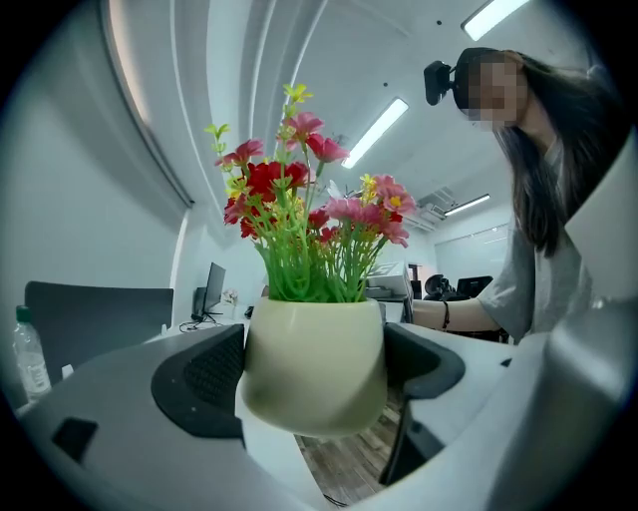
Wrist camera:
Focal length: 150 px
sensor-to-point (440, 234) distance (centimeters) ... 330
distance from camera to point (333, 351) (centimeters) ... 6
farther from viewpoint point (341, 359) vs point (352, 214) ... point (352, 214)
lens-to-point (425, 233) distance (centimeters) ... 372
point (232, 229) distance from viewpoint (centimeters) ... 202
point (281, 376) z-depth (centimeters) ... 6
